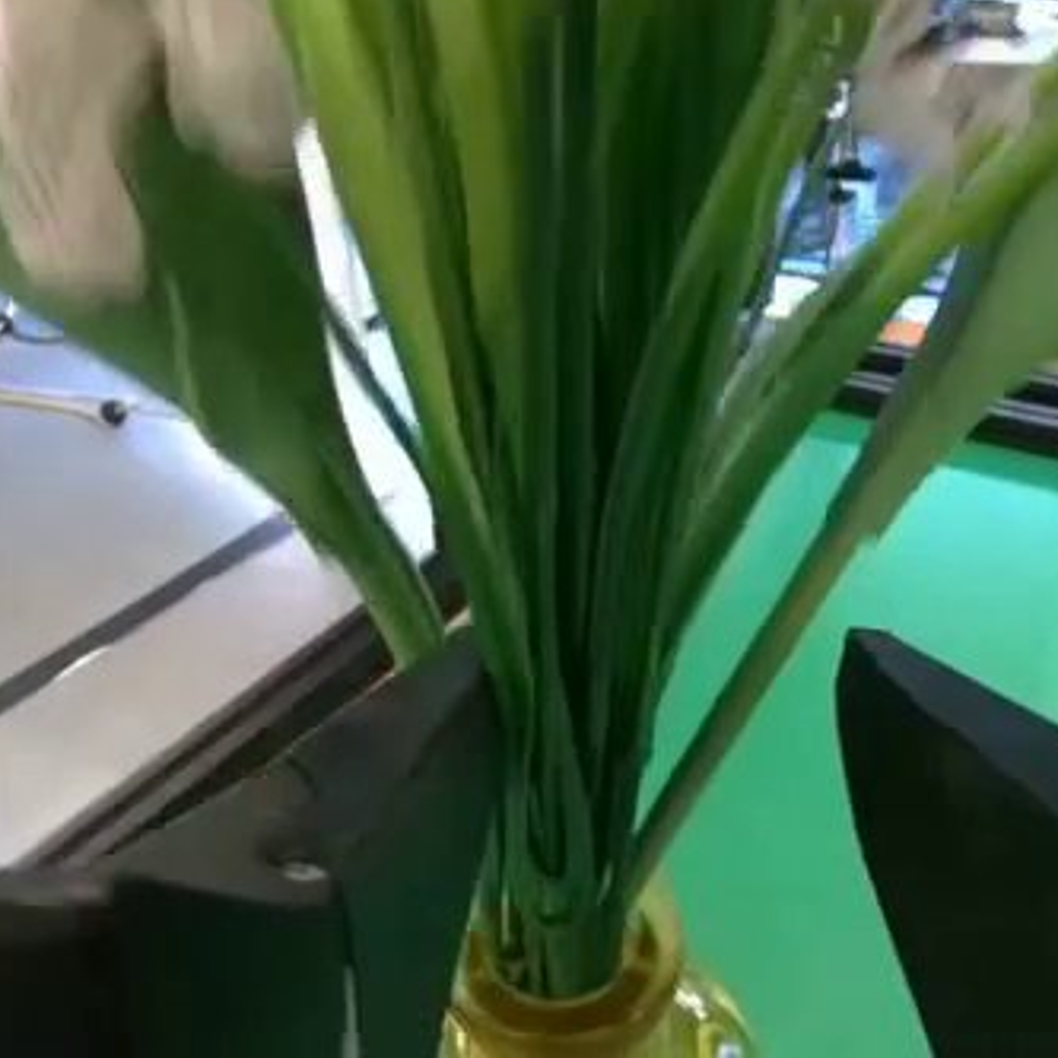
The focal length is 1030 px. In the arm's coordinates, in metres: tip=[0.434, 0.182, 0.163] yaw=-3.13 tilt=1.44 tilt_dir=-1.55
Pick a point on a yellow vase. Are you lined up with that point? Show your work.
Yellow vase: at (659, 1015)
Spot straight below the gripper: (676, 676)
Error right in the image ≈ -0.002 m
Error up in the image ≈ -0.007 m
Image right, in the arm's axes = (cos(yaw), sin(yaw)) = (cos(-3.13), sin(-3.13)) = (-1.000, -0.012)
Image up, in the arm's axes = (-sin(yaw), cos(yaw)) = (0.012, -1.000)
Move = error right × image right + error up × image up = -0.002 × (-1.000, -0.012) + (-0.007) × (0.012, -1.000) = (0.002, 0.007) m
New position = tip + move = (0.434, 0.182) + (0.002, 0.007) = (0.436, 0.189) m
Distance to move = √(0.002² + 0.007²) = 0.007 m
Lined up (within 0.02 m)? 0.007 < 0.02, so yes
